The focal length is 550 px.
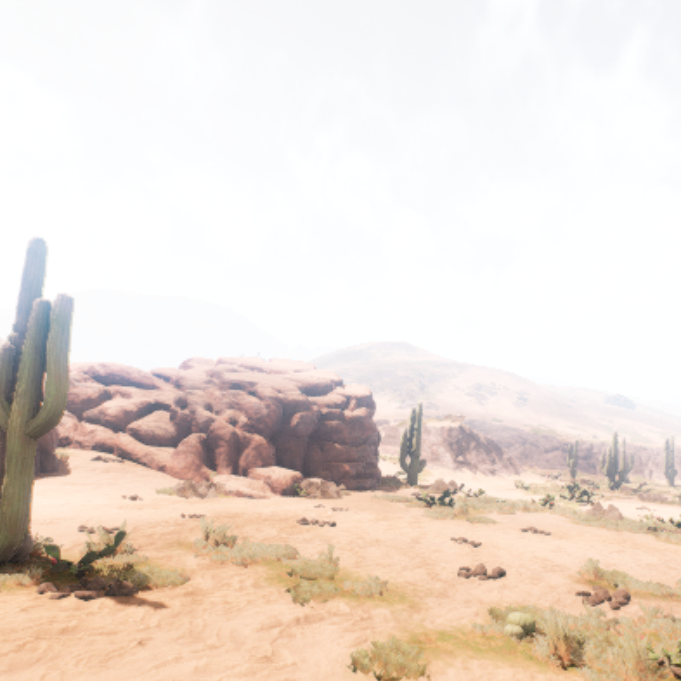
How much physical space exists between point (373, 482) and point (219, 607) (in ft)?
49.4

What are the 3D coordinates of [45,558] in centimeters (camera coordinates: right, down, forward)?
(-360, 275, 697)

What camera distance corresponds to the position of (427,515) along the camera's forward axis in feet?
42.2

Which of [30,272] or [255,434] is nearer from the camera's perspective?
[30,272]

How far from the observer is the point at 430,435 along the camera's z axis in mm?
34305

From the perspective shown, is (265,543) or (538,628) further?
(265,543)

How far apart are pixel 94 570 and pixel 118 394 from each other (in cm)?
1462

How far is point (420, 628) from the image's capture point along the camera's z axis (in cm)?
511

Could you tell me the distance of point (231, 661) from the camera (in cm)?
413

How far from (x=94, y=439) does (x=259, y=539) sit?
36.6 ft

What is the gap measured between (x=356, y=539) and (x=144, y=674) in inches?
231

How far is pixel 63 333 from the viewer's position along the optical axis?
6.44 m

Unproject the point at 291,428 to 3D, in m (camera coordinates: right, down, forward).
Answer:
(-1.51, 3.00, 17.98)

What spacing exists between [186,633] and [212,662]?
723mm

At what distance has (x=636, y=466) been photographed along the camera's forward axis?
2187 inches

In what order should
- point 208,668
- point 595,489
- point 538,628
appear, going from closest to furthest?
point 208,668, point 538,628, point 595,489

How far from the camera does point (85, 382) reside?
20.1 metres

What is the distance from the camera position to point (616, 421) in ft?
245

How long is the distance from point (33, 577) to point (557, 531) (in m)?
10.4

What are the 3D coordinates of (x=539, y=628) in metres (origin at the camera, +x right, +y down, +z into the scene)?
(2.01, 2.92, 5.13)

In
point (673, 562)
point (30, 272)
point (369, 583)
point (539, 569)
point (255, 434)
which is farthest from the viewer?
point (255, 434)

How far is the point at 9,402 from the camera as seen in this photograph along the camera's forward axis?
6.63 m

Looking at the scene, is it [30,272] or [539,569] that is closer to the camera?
[30,272]
